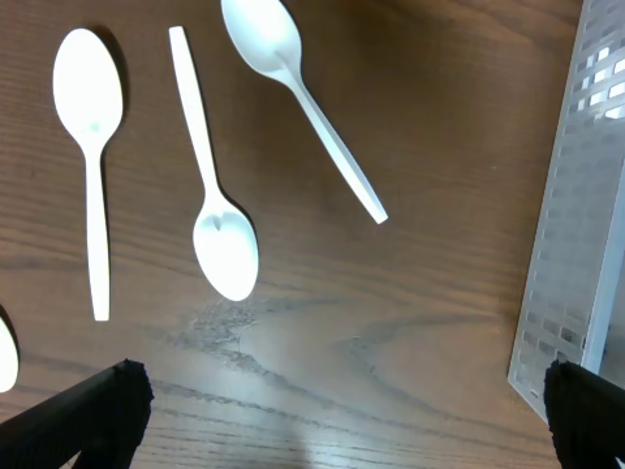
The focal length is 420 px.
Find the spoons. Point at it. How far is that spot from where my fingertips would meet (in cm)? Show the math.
Where the fingertips would meet: pixel (339, 385), depth ≈ 9.5 cm
Spoons: pixel (224, 248), depth ≈ 26.1 cm
Ahead = object depth - fingertip depth = 26.1 - 9.5 = 16.6 cm
Right of the fingertips ≈ -7.2 cm
Down from the fingertips ≈ -2.6 cm
Distance = √(ahead² + right² + down²) = √(16.6² + (-7.2)² + (-2.6)²) = 18.3 cm
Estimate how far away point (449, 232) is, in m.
0.279
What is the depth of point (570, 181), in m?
0.254
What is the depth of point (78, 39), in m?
0.241
